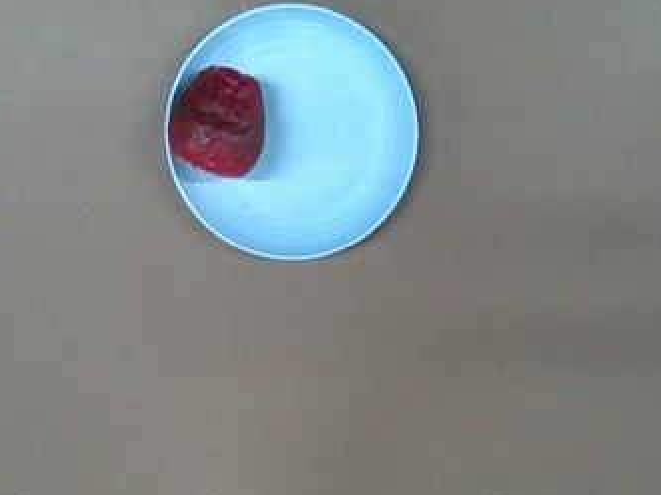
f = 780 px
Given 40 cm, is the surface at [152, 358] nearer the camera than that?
No
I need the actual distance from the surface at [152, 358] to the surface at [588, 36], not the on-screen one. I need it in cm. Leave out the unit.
44.4
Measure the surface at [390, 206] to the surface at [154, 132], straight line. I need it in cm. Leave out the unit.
20.1
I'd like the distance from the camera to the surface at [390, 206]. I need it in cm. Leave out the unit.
62.5
